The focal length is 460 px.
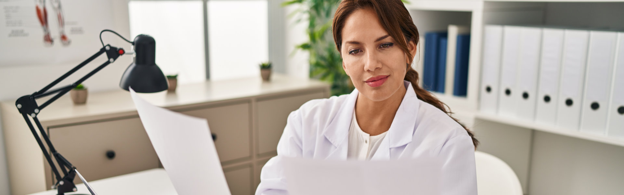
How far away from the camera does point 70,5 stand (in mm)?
1994

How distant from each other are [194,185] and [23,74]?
1523 millimetres

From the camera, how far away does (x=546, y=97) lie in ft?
5.26

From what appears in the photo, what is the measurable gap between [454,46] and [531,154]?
561mm

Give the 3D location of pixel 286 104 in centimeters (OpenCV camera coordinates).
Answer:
(-12, 3, 223)

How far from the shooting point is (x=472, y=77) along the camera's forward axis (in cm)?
184

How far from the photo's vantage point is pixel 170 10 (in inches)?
96.6

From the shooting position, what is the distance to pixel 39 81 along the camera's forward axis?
1.96 metres

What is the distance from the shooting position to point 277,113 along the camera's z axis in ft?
7.24

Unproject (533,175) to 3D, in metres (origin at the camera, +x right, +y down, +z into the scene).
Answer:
(0.94, 0.33, 1.96)

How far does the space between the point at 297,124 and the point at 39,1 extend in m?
1.33

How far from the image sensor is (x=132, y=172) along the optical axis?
1.89 meters

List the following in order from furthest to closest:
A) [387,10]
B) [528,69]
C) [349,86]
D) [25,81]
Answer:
[349,86] > [25,81] > [528,69] > [387,10]

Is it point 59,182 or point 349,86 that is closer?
point 59,182

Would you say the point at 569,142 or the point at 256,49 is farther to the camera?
the point at 256,49

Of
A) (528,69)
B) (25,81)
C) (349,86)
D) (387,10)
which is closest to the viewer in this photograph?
(387,10)

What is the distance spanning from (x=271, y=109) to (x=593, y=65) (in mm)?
1310

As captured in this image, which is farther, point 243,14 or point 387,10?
point 243,14

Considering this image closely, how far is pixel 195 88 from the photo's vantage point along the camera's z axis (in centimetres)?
226

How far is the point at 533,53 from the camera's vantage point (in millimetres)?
1601

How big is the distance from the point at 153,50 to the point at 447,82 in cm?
132

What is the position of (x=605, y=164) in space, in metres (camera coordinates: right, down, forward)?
(1.08, 0.25, 1.70)

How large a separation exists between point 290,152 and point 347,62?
0.98 ft
